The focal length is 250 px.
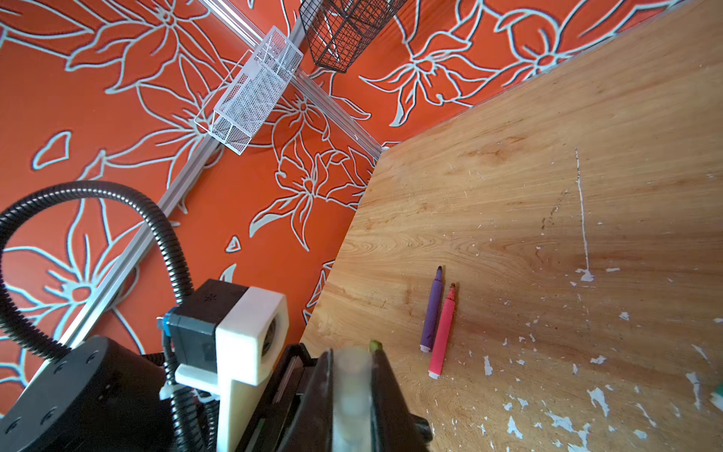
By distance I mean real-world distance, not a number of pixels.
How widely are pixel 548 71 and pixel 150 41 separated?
84.7 centimetres

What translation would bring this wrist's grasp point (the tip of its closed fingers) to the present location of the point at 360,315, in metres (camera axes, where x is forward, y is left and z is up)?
(0.429, -0.016, -0.136)

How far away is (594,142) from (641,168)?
6.8 centimetres

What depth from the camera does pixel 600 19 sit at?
396 millimetres

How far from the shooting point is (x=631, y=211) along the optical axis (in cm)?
26.3

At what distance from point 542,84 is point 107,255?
2.916 feet

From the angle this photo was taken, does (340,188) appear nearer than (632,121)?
No

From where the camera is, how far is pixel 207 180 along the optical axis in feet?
2.051

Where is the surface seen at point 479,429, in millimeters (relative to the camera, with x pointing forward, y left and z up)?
(271, -136, -212)

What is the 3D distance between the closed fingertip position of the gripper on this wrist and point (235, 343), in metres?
0.053

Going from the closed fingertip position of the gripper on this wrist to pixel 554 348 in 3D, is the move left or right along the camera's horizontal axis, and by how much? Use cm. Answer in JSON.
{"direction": "right", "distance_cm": 20.6}

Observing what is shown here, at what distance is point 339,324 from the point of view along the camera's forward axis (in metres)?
0.565

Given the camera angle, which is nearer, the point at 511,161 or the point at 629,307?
the point at 629,307

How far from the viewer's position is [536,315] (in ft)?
0.930

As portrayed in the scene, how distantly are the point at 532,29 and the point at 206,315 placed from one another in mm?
614

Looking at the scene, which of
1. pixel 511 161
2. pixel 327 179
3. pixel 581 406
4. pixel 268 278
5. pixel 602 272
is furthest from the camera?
pixel 327 179

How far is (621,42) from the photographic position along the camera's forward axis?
0.367 meters

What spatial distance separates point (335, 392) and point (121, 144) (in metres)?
0.705

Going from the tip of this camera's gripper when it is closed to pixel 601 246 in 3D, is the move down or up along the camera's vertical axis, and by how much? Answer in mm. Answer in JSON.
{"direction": "up", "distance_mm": 23}

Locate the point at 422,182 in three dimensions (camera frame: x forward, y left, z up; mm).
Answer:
(587, -161, 80)

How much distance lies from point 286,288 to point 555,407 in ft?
1.969

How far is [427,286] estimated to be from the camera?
424mm

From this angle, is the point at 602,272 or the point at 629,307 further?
the point at 602,272

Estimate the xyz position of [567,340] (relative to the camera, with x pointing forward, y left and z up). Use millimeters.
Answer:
(253, -215, -114)

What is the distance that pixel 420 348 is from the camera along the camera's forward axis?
14.83 inches

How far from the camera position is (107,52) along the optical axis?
0.544 m

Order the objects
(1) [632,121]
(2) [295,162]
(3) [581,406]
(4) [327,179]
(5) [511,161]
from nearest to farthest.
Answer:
(3) [581,406], (1) [632,121], (5) [511,161], (2) [295,162], (4) [327,179]
